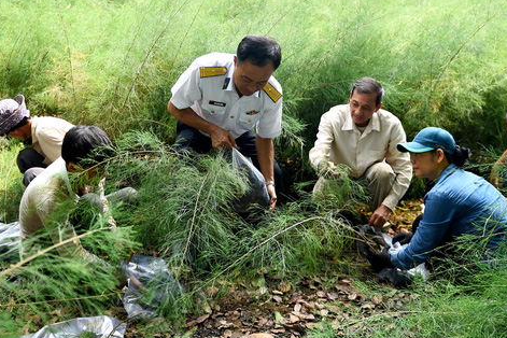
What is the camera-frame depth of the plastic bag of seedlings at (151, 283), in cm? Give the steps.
Edge pixels: (147, 255), (147, 319)
Actual size parallel to the image plane ≈ 29.4 cm
Size in pixels = 319 - 255 = 64 px
Focal length ≈ 470 px
Depth = focal length · actual size / size in pixels = 470 · 29.4 / 64 = 215.9 cm
